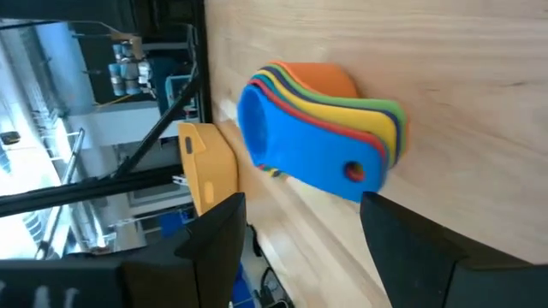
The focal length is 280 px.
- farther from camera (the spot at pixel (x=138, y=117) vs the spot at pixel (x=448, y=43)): The spot at pixel (x=138, y=117)
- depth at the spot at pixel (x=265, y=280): 45cm
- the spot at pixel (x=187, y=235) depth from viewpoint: 7cm
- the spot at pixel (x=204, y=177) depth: 49cm
